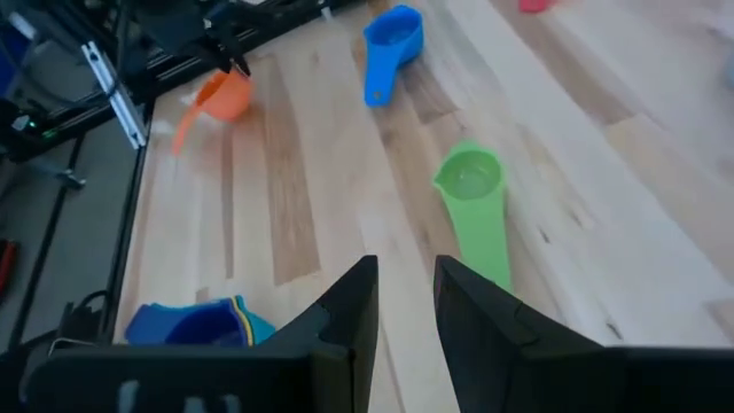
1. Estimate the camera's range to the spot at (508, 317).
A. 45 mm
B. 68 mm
B. 68 mm
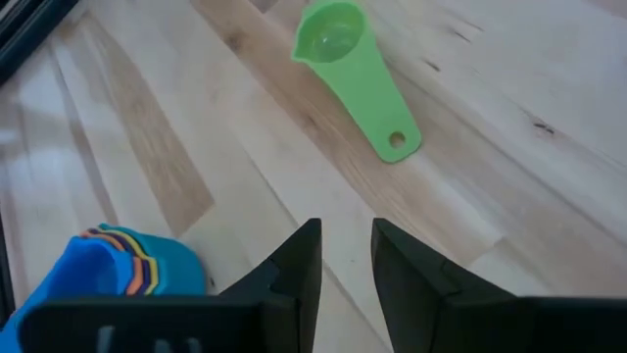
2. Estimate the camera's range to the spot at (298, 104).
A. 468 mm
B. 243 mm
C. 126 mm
B. 243 mm
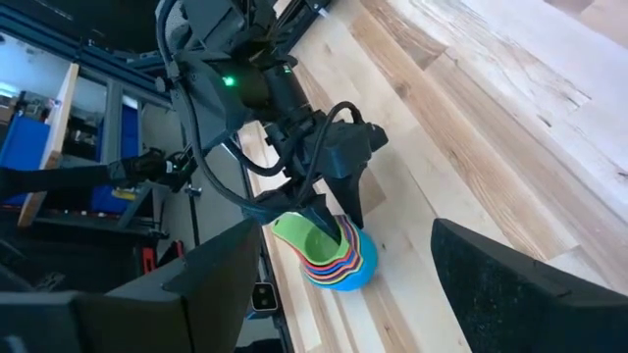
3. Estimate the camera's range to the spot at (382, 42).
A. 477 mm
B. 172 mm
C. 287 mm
A. 477 mm
